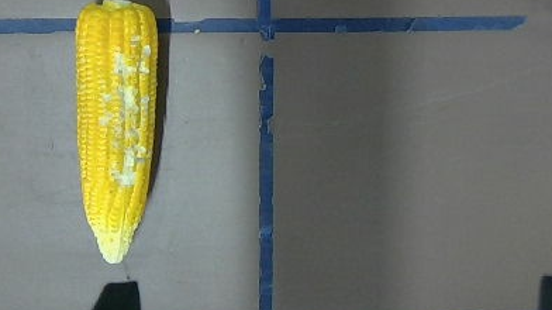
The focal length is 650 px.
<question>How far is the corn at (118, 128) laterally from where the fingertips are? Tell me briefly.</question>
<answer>From here, 0.120 metres to the left.</answer>
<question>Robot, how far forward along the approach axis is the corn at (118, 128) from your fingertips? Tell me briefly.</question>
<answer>0.255 metres more.</answer>
